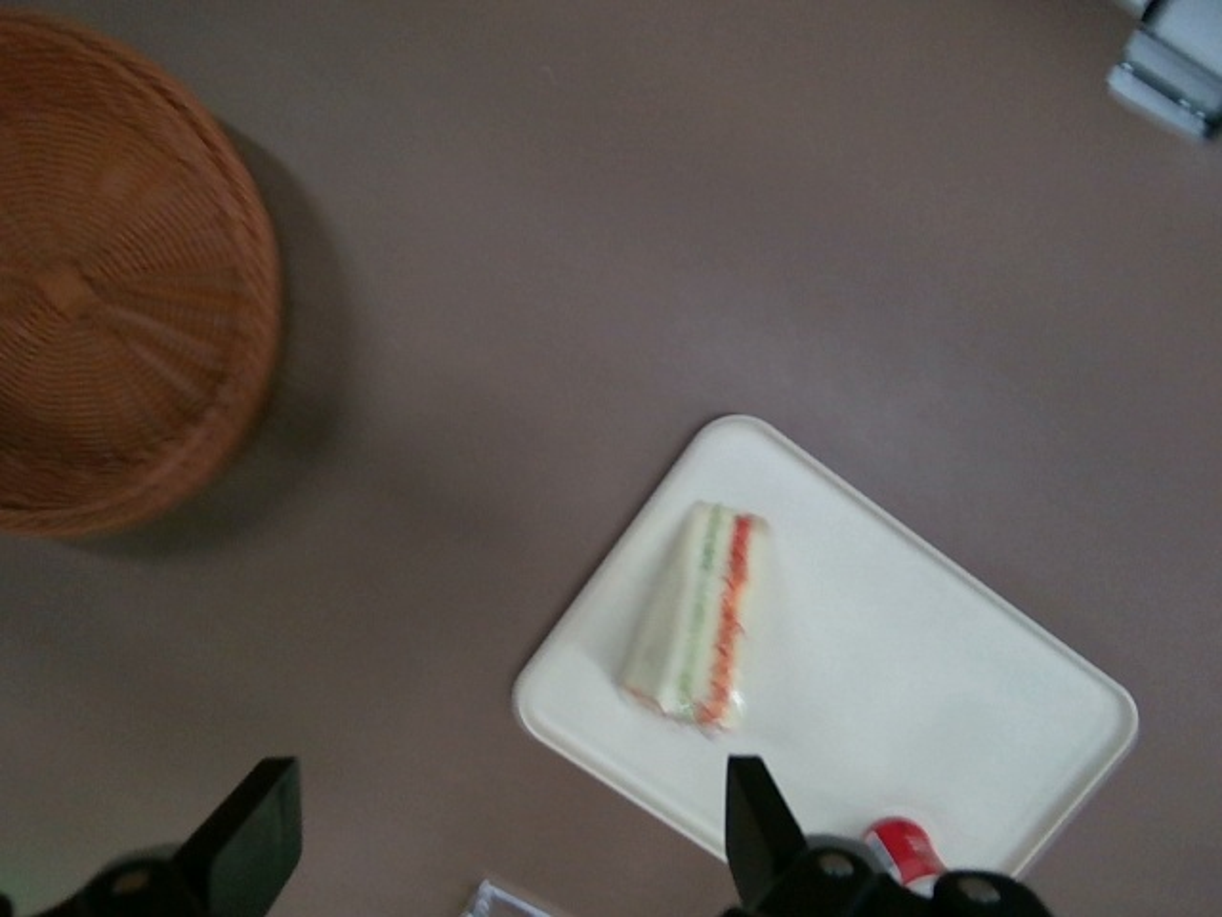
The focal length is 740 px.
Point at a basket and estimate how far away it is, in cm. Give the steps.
Position in the image: (138, 247)
Edge pixels: (140, 58), (140, 520)
Span in pixels = 520 - 58 = 462 px
Real span ≈ 26.0 cm
Distance from the camera = focal length * real span / span in pixels = 740 * 26.0 / 462 = 41.6 cm
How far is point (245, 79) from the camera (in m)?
0.46
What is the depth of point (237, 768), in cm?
51.8
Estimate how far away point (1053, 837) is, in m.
0.52
